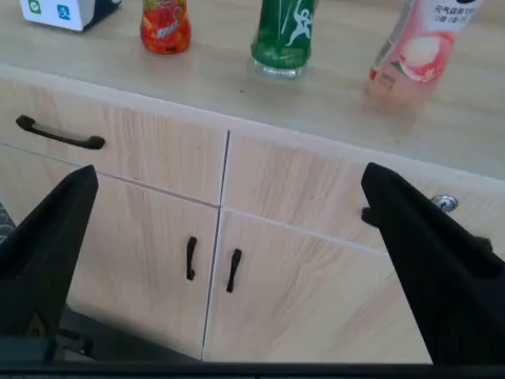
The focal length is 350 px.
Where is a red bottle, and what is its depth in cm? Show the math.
Pixel: (164, 25)
Opposite edges: (140, 27), (190, 27)
Span in pixels = 190 − 140 = 50 px
True span ≈ 6.2 cm
Distance from the camera = focal length × true span ÷ span in pixels = 350 × 6.2 ÷ 50 = 43.4 cm
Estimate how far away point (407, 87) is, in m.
0.351
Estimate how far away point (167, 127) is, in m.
0.389
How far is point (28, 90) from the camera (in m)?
0.417
